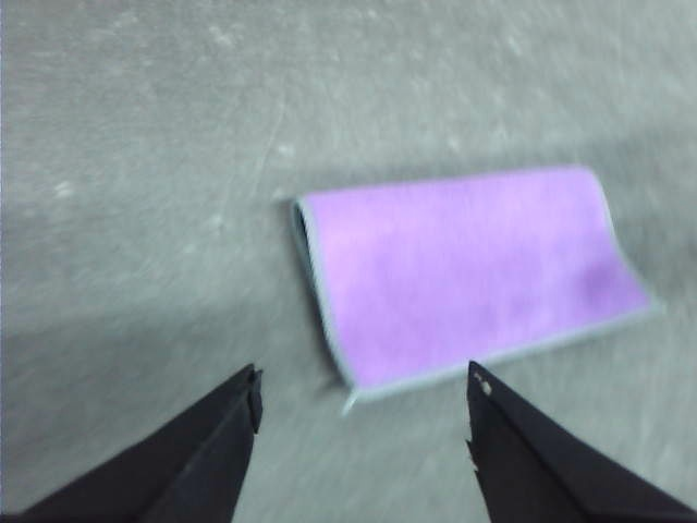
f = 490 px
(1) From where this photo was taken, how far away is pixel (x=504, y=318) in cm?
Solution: 32
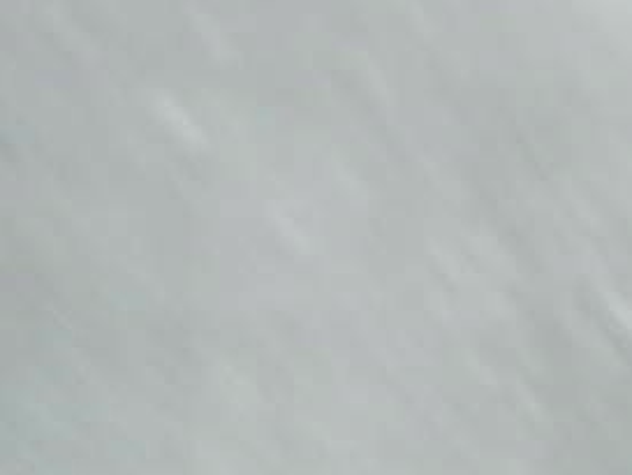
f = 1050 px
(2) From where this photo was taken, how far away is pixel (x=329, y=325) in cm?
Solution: 39
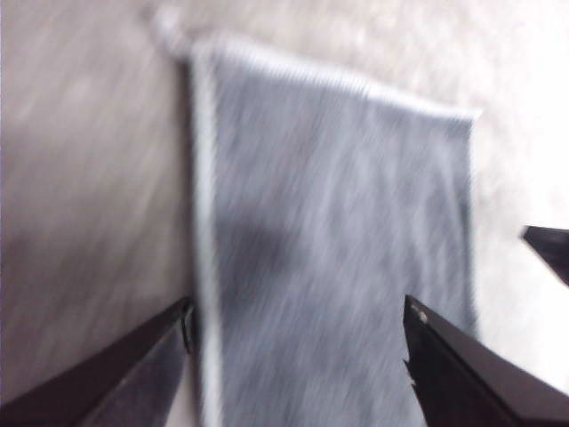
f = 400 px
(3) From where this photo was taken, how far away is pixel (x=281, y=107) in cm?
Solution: 16
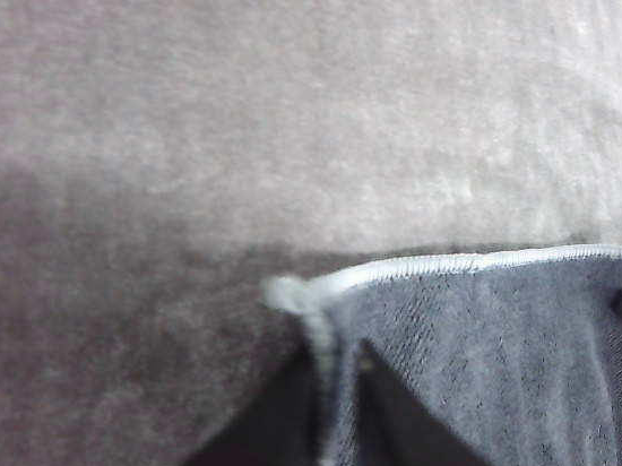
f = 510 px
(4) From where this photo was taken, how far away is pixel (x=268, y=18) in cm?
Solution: 14
